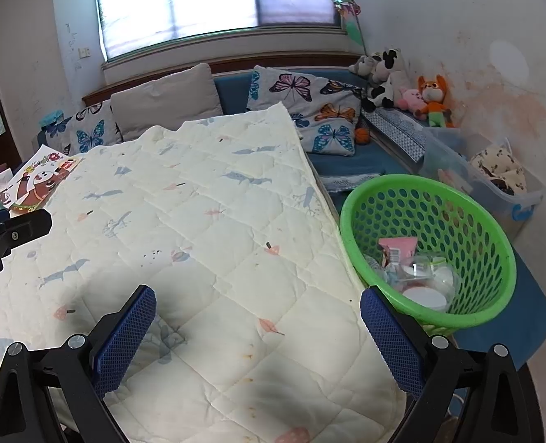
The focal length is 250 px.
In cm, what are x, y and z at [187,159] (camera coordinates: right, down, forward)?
(-17.2, -12.5, 48.2)

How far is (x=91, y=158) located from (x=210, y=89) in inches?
30.47

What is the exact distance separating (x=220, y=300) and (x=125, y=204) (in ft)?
0.86

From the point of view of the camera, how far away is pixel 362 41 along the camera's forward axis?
1280 millimetres

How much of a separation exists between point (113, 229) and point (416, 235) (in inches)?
20.29

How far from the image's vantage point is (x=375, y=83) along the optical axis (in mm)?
1173

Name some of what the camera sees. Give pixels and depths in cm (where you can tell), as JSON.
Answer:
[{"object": "green perforated basket", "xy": [474, 214], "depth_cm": 31.6}, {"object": "clear storage bin", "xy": [503, 181]}, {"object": "pink packet", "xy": [398, 249], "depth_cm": 41.6}]

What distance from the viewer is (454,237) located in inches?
14.24

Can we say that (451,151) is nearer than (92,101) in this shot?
Yes

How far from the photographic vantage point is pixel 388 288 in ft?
0.73

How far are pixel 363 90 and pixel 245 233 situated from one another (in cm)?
127.0

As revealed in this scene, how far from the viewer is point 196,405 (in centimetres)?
15.6

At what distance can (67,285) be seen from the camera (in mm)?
245

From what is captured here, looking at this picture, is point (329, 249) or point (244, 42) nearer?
point (329, 249)

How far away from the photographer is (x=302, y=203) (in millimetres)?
343

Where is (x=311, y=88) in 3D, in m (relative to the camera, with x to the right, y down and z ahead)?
(0.201, -0.669, 1.146)

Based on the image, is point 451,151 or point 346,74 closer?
point 451,151

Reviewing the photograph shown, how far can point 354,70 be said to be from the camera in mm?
1204
